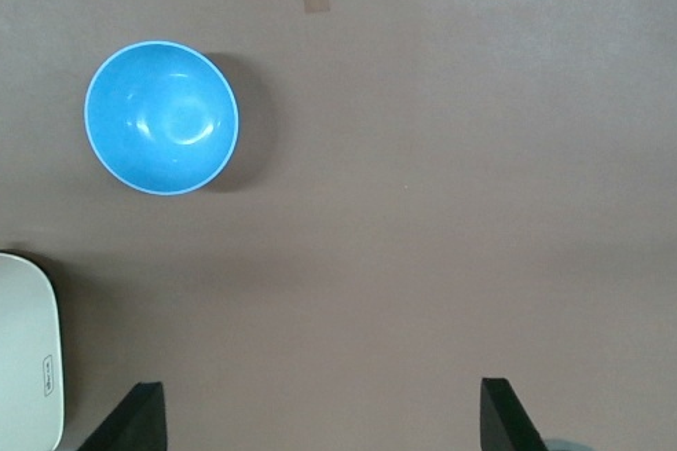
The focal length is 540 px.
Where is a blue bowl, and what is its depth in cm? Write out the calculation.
Pixel: (160, 110)
Endpoints: (160, 41), (160, 194)
Span in the image = 194 - 41 = 153 px
Real span ≈ 13.5 cm
Depth = focal length * real span / span in the image = 540 * 13.5 / 153 = 47.6 cm
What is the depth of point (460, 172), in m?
0.530
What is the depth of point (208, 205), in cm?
53.8
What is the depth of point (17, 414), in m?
0.485
